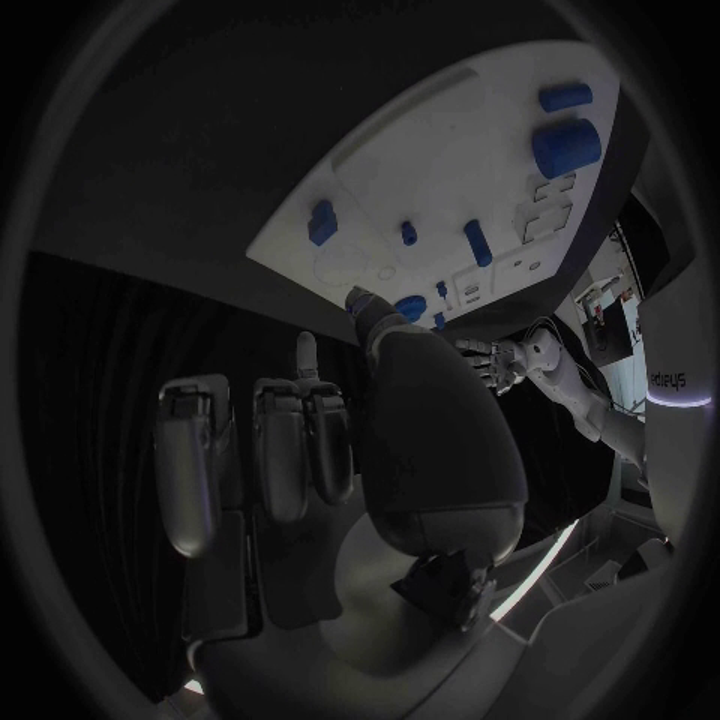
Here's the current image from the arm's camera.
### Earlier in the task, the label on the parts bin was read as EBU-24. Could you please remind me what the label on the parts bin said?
The label on the parts bin said EBU-24.

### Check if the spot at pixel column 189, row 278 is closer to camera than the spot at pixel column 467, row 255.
yes

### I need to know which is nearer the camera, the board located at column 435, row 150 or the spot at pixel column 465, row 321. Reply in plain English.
That would be the board located at column 435, row 150.

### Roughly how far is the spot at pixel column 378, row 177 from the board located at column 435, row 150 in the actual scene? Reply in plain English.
Around 0.044 meters.

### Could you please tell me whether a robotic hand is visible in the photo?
Yes, a robotic hand is visible.

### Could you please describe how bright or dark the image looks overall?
Quite dark and dim

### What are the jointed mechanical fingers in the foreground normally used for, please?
Gripping and handling objects

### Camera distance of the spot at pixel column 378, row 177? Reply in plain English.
Somewhere near 0.121 meters.

